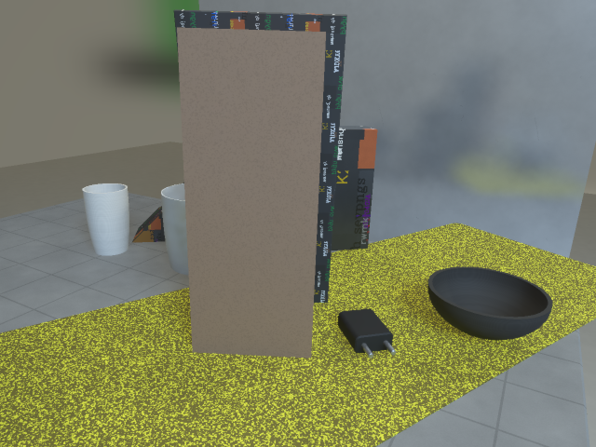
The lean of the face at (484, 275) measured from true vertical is 9°.
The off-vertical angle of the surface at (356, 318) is 90°.
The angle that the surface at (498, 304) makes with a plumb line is 51°.
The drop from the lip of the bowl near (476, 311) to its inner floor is 3.5 centimetres.
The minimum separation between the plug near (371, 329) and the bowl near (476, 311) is 4.8 centimetres.
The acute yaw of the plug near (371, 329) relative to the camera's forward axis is 15°.
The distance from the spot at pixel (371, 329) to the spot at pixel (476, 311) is 8.4 centimetres.
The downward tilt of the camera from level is 18°.
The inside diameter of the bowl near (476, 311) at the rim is 9.4 centimetres.
